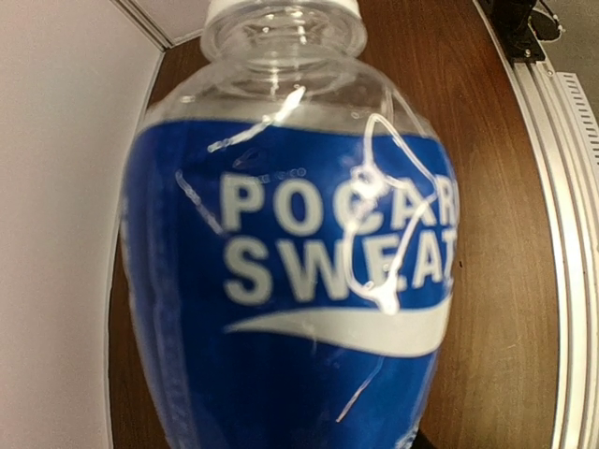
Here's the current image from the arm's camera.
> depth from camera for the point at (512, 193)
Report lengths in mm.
338 mm
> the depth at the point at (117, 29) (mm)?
526 mm
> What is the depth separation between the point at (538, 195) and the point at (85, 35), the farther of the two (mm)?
123 mm
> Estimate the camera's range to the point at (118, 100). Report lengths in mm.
554 mm
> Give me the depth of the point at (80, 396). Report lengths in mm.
416 mm
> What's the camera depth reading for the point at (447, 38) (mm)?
421 mm
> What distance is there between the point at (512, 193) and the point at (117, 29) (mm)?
830 mm
